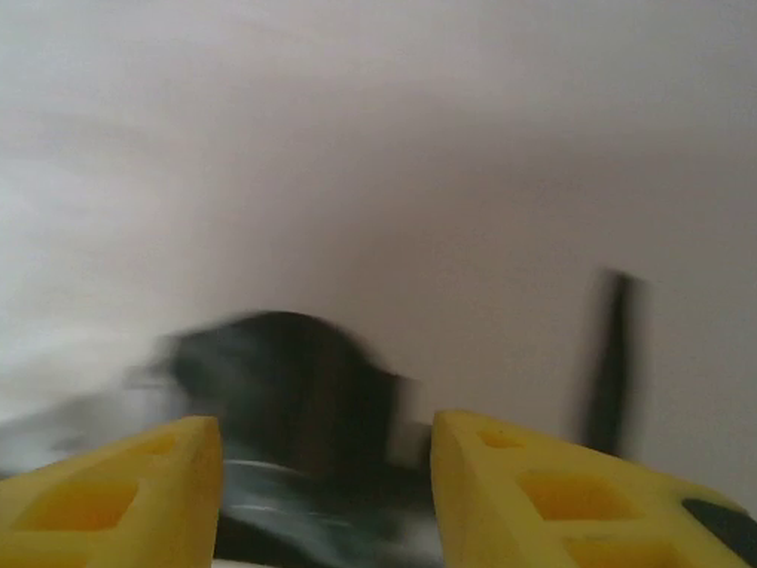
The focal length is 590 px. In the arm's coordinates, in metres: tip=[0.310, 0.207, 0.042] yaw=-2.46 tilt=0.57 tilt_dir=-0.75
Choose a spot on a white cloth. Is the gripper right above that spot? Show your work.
White cloth: at (387, 100)
Going straight down, the gripper lands at: (336, 410)
Offset right in the picture ~ 0.012 m
Offset up in the picture ~ 0.065 m
Picture right, in the arm's axes = (cos(yaw), sin(yaw)) = (cos(-2.46), sin(-2.46)) = (-0.777, -0.630)
Picture up, in the arm's axes = (-sin(yaw), cos(yaw)) = (0.630, -0.777)
Move = offset right * picture right + offset up * picture up = 0.012 * (-0.777, -0.630) + 0.065 * (0.630, -0.777) = (0.032, -0.058) m
Target = tip + move = (0.310, 0.207) + (0.032, -0.058) = (0.342, 0.149) m
Length of the move = sqrt(0.032**2 + (-0.058)**2) = 0.066 m
Lined up (within 0.02 m)? 0.066 >= 0.02, so no
